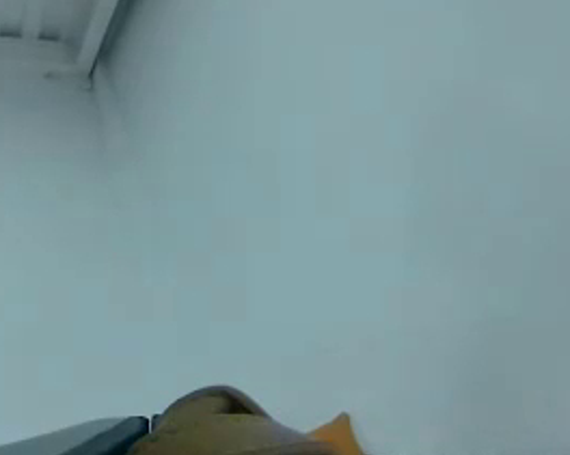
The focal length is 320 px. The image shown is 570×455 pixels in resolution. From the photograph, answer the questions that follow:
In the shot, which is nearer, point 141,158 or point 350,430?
point 350,430

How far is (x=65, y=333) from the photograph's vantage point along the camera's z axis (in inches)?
44.94

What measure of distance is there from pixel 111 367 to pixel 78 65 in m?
1.791

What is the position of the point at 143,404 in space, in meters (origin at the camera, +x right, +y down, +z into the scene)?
(-0.598, 0.830, 1.280)

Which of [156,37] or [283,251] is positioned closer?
[283,251]

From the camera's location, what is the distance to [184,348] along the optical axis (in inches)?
50.55

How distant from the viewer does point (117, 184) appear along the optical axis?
158.0 centimetres

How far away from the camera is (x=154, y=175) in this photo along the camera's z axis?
1417 millimetres

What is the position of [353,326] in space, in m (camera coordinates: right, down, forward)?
(0.182, 0.249, 0.866)

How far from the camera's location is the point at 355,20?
2.706 feet

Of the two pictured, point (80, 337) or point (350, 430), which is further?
point (80, 337)

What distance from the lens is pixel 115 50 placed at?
1.658 metres

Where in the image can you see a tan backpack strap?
(219, 434)

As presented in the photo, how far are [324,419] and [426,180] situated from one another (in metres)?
0.673

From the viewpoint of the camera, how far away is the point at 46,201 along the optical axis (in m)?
1.277

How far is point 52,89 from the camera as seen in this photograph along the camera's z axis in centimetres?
151.4

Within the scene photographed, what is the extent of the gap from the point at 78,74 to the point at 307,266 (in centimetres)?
184.3

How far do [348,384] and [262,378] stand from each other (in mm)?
306
